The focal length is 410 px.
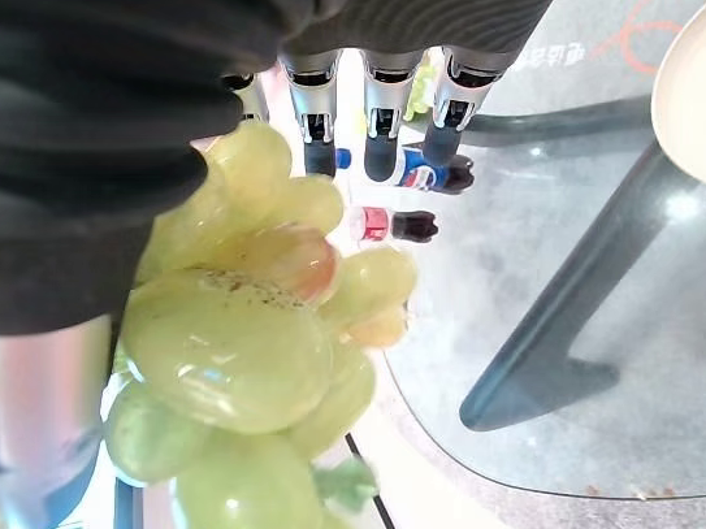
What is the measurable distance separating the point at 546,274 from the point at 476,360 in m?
0.183

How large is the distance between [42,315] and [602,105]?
22.17 inches

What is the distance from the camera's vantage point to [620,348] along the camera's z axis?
450 mm

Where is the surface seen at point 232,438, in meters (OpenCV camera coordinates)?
(-0.023, 0.034, 0.079)

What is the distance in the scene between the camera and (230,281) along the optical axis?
83 millimetres

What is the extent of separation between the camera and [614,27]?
1.516 ft

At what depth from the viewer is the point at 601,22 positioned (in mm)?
476

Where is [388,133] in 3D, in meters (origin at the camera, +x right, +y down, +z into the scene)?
(0.016, -0.057, 0.180)

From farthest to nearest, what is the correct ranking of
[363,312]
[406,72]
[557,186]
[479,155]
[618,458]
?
[479,155], [557,186], [618,458], [406,72], [363,312]

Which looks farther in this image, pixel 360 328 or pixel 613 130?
pixel 613 130

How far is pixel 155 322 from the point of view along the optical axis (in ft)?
0.246

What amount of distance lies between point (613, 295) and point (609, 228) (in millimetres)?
76

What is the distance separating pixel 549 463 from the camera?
0.526 metres

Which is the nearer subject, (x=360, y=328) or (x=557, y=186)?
(x=360, y=328)

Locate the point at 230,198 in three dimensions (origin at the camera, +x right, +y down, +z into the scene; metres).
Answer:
(-0.026, -0.014, 0.087)

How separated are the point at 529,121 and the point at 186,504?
0.600 meters

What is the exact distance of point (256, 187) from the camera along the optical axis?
0.293ft

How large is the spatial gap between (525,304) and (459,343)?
148mm

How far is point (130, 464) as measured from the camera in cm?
7.0

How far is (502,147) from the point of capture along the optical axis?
1.950ft

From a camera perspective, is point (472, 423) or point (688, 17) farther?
point (472, 423)

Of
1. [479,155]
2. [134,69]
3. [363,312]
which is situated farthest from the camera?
[479,155]
